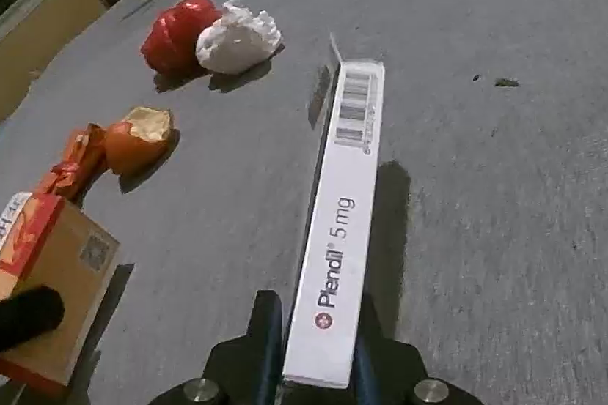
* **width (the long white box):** 0.6 in.
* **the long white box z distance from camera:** 4.5 in.
